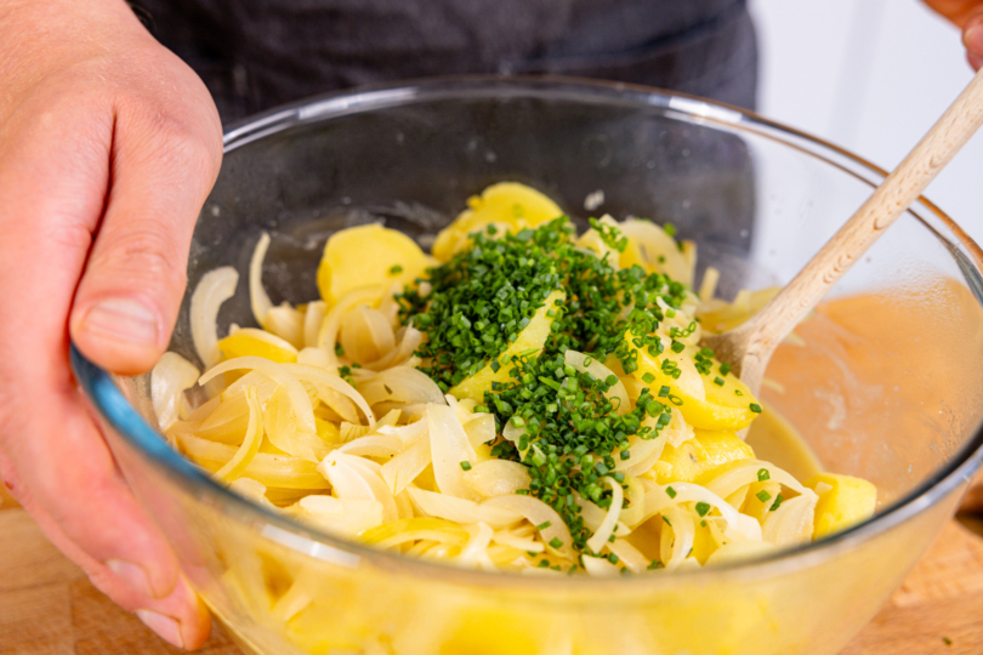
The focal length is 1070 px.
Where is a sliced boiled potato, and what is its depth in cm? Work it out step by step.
Location: (498, 212)
Edges: (433, 243), (545, 197)
Size in pixels = √((545 - 433)² + (243 - 197)²) = 121 px
True size ≈ 3.7 cm
Distance = focal length · true size / size in pixels = 1070 · 3.7 / 121 = 32.7 cm
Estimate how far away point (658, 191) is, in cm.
34.3
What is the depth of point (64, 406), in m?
0.212
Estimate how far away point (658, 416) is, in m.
0.242
